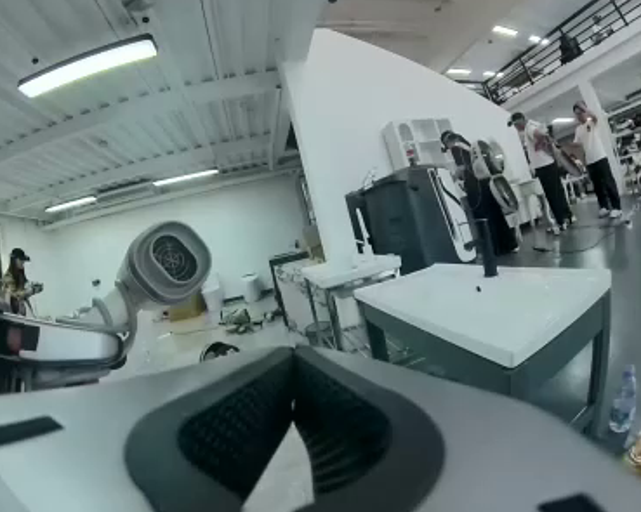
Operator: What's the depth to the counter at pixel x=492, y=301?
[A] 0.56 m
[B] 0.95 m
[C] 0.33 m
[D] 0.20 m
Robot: [A] 0.56 m
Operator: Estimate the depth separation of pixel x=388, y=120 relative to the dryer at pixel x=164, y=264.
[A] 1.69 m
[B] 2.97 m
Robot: [B] 2.97 m
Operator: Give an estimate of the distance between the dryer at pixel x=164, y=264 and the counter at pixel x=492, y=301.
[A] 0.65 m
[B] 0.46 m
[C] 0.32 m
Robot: [A] 0.65 m
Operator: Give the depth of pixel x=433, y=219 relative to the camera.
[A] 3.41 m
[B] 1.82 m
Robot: [B] 1.82 m
